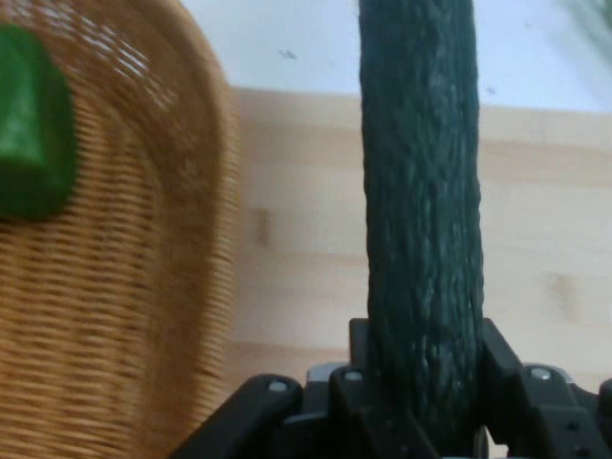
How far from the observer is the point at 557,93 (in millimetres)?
376

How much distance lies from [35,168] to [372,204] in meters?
0.19

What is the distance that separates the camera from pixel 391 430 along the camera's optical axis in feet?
0.36

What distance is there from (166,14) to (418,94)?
0.18 m

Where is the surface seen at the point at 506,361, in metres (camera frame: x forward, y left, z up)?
(0.146, -0.044, -0.029)

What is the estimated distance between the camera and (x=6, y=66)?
293mm

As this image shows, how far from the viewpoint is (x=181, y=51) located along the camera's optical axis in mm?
297

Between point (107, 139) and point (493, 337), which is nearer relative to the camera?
point (493, 337)

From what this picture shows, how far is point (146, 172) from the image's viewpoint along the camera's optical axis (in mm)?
335

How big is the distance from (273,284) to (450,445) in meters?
0.19

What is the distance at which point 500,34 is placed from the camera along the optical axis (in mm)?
392

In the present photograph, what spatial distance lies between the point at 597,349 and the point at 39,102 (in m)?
0.28

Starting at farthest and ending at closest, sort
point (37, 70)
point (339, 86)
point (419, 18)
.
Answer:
1. point (339, 86)
2. point (37, 70)
3. point (419, 18)

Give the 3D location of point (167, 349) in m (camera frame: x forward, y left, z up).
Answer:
(0.305, 0.063, -0.055)

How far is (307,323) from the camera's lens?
12.80 inches

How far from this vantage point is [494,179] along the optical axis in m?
0.35

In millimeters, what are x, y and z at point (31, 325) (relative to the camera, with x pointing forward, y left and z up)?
(316, 129, -45)

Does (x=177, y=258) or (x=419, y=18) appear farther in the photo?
(x=177, y=258)

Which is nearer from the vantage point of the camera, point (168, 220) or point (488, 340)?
point (488, 340)

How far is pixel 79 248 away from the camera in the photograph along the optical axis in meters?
0.33

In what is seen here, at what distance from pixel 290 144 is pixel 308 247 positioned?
2.28 inches

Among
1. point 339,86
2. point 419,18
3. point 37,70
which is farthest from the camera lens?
point 339,86
